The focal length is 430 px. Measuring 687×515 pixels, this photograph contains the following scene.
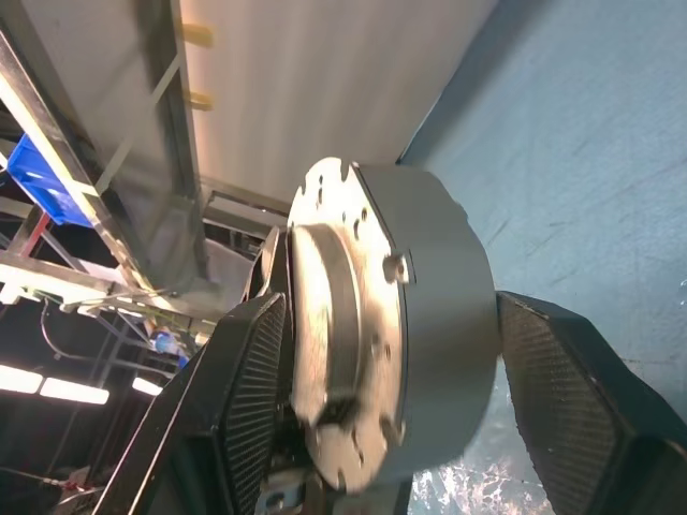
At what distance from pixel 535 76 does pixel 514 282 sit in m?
0.191

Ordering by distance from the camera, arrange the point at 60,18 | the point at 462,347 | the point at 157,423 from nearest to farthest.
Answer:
the point at 157,423 → the point at 462,347 → the point at 60,18

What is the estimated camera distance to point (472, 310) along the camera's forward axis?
9.2 centimetres

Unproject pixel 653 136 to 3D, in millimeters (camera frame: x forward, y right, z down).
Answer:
(212, 159, -62)

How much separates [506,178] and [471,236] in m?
0.285

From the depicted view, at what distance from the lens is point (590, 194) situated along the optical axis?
244mm

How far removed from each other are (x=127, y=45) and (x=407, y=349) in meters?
0.555

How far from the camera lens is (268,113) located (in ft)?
2.591

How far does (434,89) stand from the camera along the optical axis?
2.146 ft

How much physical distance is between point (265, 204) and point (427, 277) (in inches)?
38.92

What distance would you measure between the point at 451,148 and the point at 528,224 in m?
0.254

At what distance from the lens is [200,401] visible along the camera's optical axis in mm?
64

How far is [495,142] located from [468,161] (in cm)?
5.4

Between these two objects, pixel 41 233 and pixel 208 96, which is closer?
pixel 208 96

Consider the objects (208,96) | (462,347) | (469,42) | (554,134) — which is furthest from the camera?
(208,96)

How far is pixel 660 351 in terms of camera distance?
0.567 feet

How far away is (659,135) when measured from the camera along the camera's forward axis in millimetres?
208

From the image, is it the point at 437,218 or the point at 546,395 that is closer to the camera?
the point at 546,395

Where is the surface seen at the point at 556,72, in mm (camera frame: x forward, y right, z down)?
(328, 170, -147)

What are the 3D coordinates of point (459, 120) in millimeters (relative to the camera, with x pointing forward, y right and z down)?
(525, 151, -173)

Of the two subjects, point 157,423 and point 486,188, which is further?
point 486,188

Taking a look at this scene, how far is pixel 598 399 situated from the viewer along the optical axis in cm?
6.4

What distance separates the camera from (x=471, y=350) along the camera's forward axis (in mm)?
90
